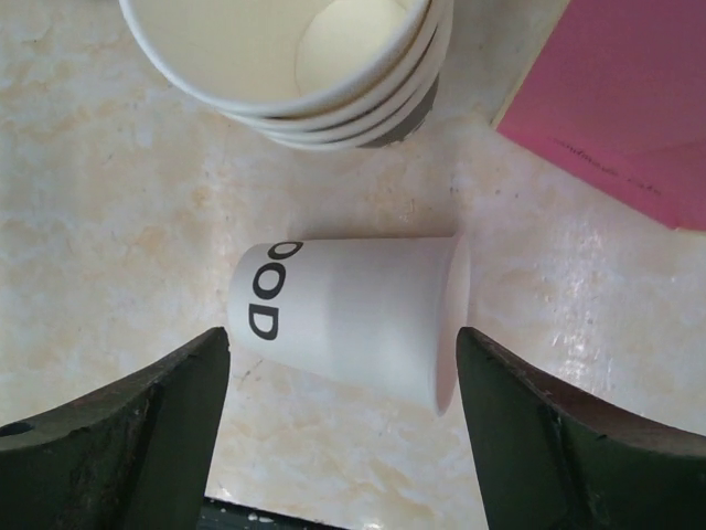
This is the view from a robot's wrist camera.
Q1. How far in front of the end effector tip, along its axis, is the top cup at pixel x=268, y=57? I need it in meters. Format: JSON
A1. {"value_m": 0.122}

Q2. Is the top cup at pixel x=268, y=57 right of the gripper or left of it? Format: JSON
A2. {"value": "left"}

